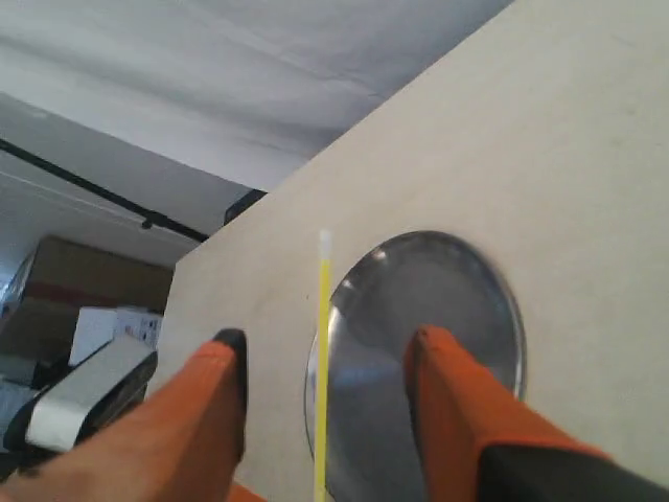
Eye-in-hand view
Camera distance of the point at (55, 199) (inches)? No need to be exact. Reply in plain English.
The point at (55, 199) is at a depth of 59 in.
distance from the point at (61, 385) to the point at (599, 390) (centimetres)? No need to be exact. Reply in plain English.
The point at (61, 385) and the point at (599, 390) are 31 cm apart.
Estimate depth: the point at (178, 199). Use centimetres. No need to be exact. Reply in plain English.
In this image, the depth of the point at (178, 199) is roughly 140 cm.
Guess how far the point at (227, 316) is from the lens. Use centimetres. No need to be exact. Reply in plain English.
From where the picture was taken, the point at (227, 316) is about 84 cm away.
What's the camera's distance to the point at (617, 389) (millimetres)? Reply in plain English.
The camera is separated from the point at (617, 389) by 328 mm.
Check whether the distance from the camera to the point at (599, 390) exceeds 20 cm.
yep
